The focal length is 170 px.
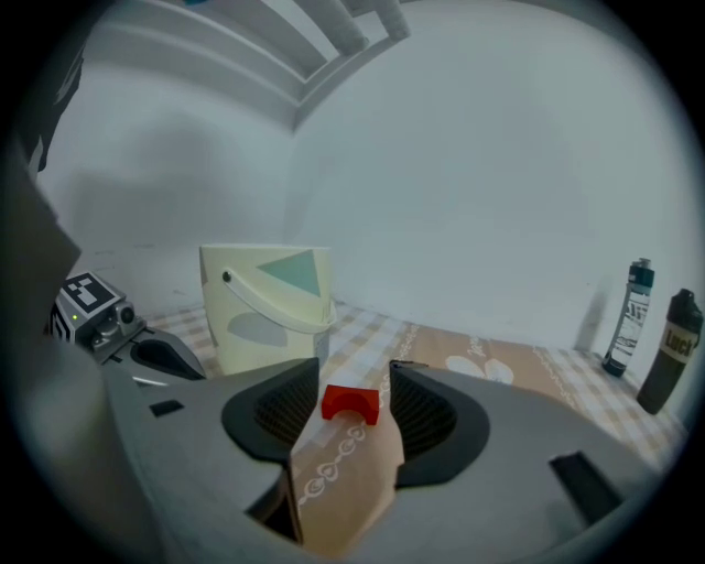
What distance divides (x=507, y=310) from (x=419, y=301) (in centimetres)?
22.7

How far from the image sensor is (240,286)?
13.6 cm

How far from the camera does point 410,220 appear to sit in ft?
1.345

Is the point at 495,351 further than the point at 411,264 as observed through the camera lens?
No

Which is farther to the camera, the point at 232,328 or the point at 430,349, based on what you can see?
the point at 430,349

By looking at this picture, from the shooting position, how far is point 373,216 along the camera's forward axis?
45.7 centimetres

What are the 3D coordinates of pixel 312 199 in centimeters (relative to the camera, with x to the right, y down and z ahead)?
(-15.0, -28.6, 55.9)

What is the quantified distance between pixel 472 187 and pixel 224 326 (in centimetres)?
53.3

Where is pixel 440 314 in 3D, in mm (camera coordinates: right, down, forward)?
(224, 93, 399)

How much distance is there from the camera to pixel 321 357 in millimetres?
215

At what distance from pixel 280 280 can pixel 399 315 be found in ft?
1.235

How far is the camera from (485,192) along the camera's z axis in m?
0.310

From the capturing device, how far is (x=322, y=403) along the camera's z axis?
0.152 m

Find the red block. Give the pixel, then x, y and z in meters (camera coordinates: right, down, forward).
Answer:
(350, 404), at (-0.003, 0.147, 0.166)

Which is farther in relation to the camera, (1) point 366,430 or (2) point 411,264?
(2) point 411,264

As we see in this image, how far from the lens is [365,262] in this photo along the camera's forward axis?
0.488m

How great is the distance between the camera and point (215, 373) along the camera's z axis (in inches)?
7.45

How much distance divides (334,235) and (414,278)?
28.5 centimetres
